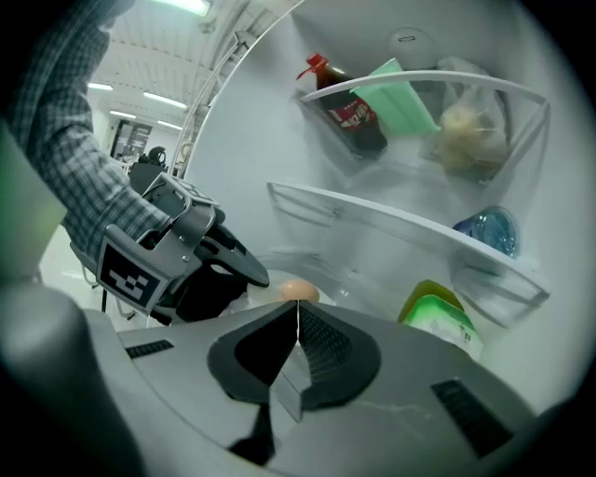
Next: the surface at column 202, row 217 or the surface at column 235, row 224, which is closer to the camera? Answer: the surface at column 202, row 217
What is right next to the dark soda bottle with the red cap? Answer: A light green rectangular item
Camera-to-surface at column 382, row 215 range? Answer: roughly 372 millimeters
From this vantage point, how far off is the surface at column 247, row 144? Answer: roughly 218 millimeters
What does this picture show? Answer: A wrist or gripper camera looks into an open white refrigerator holding a few food and drink items, with another gripper and a plaid-sleeved arm on the left.
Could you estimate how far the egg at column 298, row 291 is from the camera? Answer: roughly 189 millimeters
